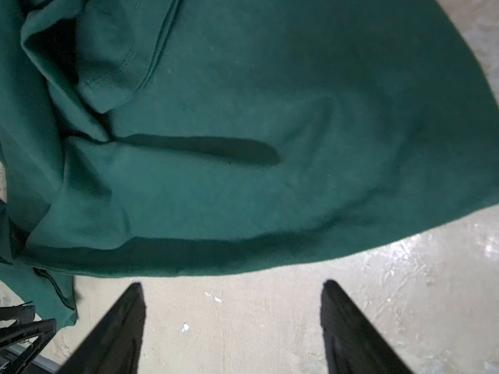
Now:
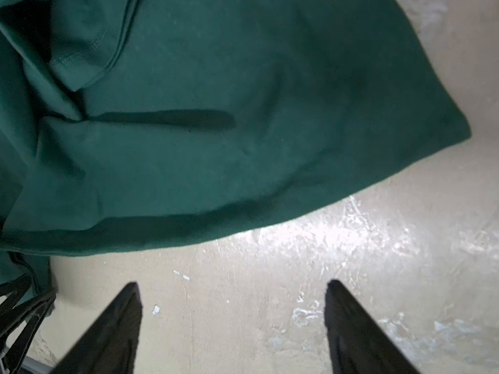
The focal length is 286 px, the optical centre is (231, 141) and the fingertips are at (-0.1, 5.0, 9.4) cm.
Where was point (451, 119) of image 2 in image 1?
out of view
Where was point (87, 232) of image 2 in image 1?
[115, 251]
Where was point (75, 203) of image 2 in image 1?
[101, 222]
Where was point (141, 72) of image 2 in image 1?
[174, 96]
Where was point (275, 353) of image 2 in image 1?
out of view
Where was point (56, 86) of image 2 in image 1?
[83, 108]
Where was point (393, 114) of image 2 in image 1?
[455, 158]
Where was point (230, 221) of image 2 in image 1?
[270, 254]
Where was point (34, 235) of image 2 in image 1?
[58, 252]
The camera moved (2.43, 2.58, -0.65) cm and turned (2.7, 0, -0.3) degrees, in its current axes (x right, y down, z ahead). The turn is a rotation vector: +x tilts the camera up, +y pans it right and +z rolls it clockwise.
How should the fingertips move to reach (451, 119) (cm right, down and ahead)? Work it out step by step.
Same point in image 1: out of view, so can't triangulate
Depth ≈ 12.8 cm
Right of the camera = (x - centre x) × depth / focal length = (451 - 231) × 12.8 / 286 = 9.8 cm
Down from the camera = (y - centre y) × depth / focal length = (119 - 141) × 12.8 / 286 = -1.0 cm
Offset = (right, down, depth) - fingertips = (9.8, -1.0, 12.8) - (-0.1, 5.0, 9.4) = (9.9, -6.0, 3.4) cm
Would the fingertips close on that exact spot? no
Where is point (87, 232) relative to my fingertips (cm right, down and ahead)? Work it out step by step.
Same point in image 1: (115, 251)
Lens distortion: small
With the camera's turn undone = (115, 251) rotated by (-2.7, 0, 0.3) degrees = (112, 266)
Parallax in y = 266 - 232 = 34 px
Pixels from centre = 266 - 141 = 125 px
Depth = (focal length × move down - pixels from centre × move ahead) / parallax = (286 × 2.58 - 125 × (-0.65)) / 34 = (737.88 - (-81.25)) / 34 = 819.13 / 34 = 24.1 cm
Right of the camera ≈ -12.1 cm
Down from the camera ≈ 7.1 cm
Offset = (right, down, depth) - fingertips = (-12.1, 7.1, 24.1) - (-0.1, 5.0, 9.4) = (-12.0, 2.1, 14.7) cm
Would the fingertips close on that exact spot? no
